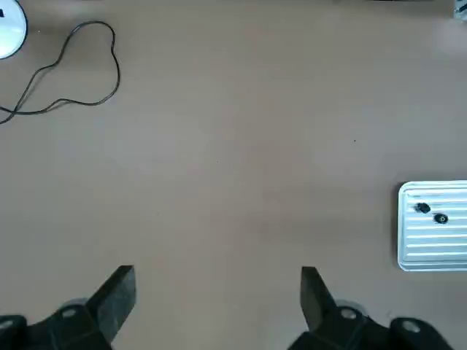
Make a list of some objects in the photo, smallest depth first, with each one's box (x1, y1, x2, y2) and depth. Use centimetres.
small black part: [416, 203, 431, 214]; 61.0 cm
small black part: [434, 214, 449, 224]; 61.5 cm
white ridged tray: [398, 181, 467, 271]; 62.3 cm

